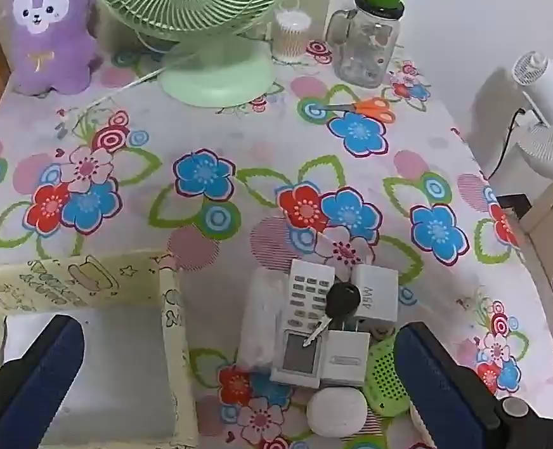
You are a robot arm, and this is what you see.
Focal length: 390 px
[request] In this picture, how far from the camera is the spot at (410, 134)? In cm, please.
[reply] 53.2 centimetres.
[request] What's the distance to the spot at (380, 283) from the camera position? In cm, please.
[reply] 37.3 centimetres from the camera.
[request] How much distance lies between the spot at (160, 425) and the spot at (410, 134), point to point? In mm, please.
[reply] roughly 484 millimetres
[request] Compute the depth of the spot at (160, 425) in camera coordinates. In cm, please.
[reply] About 29.4 centimetres from the camera.
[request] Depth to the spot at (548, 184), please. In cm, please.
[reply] That's 126.7 centimetres.
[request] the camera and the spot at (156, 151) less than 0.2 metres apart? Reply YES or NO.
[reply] NO
